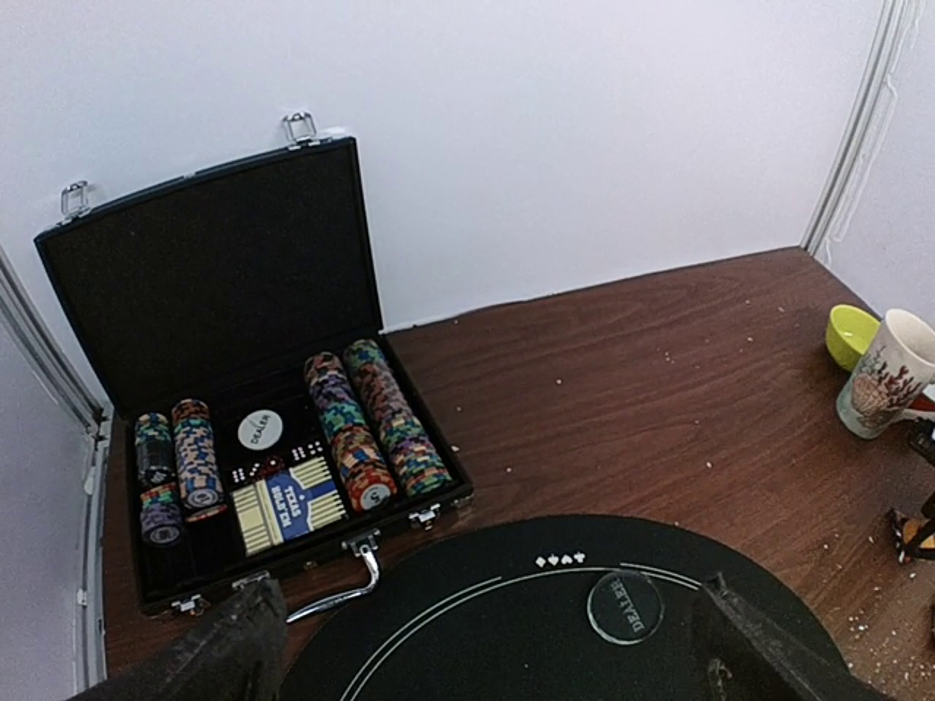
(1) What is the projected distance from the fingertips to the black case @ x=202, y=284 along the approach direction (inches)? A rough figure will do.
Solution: ~13in
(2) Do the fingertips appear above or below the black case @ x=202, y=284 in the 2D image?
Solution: below
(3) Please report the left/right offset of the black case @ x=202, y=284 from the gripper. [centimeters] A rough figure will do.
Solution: left 26cm
